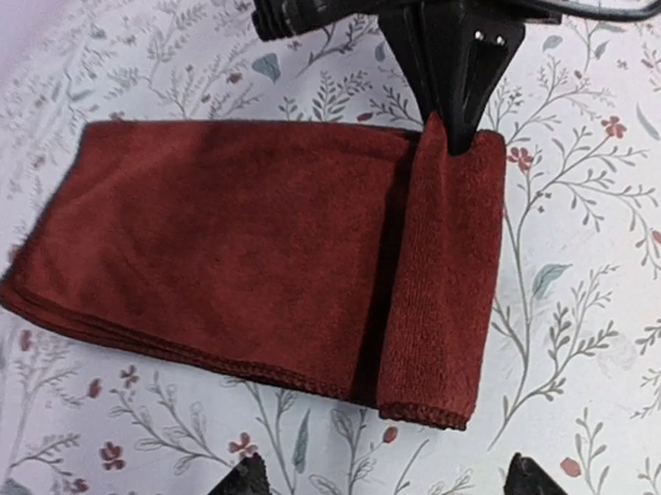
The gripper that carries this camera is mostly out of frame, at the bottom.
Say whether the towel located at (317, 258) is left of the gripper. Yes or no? yes
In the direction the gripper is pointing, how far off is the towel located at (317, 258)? 4.6 in
